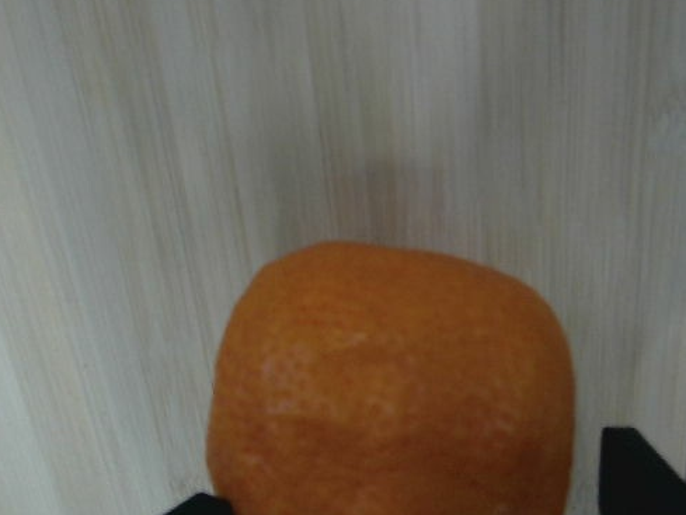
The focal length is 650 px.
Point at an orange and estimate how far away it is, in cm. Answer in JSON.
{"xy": [393, 400], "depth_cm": 11.9}
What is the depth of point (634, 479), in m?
0.129
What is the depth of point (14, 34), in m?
0.159
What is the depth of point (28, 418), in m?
0.199
